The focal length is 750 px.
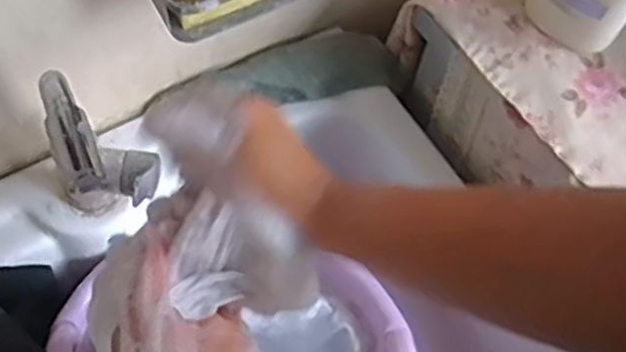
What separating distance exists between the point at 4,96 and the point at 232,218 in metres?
0.35

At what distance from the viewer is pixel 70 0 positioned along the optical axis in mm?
599

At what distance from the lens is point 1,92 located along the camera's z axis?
0.64m

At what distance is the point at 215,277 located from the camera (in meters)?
0.42

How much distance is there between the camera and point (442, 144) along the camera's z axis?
0.80 meters

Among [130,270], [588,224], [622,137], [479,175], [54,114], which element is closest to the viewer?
[588,224]

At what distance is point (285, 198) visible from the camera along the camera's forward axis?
1.368 ft

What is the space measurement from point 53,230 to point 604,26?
55.3cm

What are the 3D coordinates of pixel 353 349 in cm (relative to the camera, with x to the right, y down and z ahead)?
(3.7, 16.9, 75.6)

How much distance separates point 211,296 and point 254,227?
49mm

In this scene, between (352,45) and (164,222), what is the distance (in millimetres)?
448

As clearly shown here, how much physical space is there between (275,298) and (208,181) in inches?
3.05

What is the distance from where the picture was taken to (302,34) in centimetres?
80.5

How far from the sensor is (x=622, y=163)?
680 mm

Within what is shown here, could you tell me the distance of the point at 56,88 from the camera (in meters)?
0.53

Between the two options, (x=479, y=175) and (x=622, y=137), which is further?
(x=479, y=175)

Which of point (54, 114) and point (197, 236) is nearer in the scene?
point (197, 236)

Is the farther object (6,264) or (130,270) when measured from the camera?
(6,264)

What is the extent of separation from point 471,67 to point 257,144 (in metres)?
0.35

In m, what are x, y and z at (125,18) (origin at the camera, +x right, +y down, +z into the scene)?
(-0.170, -0.143, 0.658)

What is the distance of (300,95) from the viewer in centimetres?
80.2

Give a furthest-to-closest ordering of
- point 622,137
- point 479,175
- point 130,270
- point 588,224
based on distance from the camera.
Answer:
point 479,175
point 622,137
point 130,270
point 588,224

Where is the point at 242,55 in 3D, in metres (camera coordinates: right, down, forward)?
(-0.075, -0.128, 0.779)
